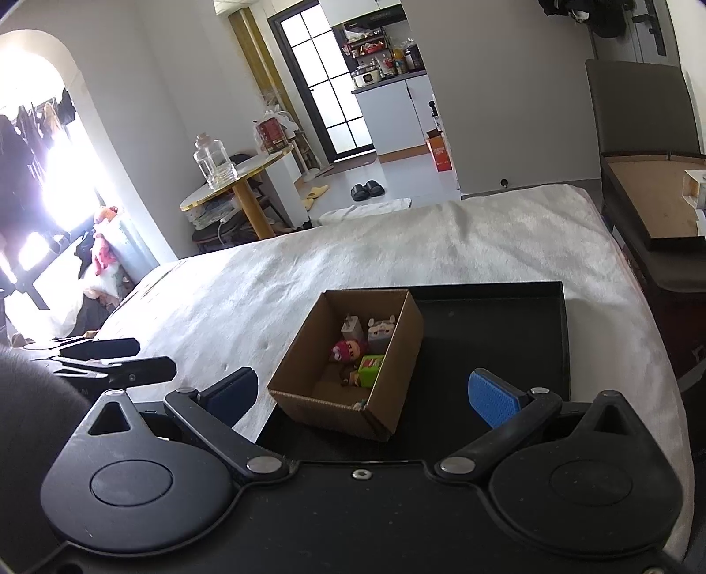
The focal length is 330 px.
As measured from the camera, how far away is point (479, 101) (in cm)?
129.3

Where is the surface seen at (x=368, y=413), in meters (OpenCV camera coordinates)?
(0.006, 0.132, 0.330)

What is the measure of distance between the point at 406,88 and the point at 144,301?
2361mm

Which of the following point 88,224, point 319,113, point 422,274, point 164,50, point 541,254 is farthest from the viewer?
point 319,113

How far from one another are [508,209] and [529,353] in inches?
16.21

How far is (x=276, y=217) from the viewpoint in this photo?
76.51 inches

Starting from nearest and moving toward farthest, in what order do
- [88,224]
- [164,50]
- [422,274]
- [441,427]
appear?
[441,427] < [422,274] < [164,50] < [88,224]

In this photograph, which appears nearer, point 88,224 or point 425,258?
point 425,258

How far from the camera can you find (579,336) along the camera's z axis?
0.37 meters

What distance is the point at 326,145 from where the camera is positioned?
3.19 metres

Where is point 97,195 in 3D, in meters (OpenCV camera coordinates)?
(-2.361, -0.827, 2.128)

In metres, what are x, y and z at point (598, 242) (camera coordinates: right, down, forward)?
(0.427, -0.084, 0.479)

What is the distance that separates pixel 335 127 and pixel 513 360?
3234 millimetres

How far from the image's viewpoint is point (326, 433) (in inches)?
15.80

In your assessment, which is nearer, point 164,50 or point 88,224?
point 164,50

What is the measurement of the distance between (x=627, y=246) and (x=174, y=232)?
78.16 inches

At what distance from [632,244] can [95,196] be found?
3419 mm

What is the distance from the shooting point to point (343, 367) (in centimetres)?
45.9

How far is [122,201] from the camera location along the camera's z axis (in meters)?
1.49

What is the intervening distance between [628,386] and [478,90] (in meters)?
1.44

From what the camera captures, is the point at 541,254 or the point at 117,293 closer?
the point at 541,254

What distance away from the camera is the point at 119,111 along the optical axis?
1.23 m

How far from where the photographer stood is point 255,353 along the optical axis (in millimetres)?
591
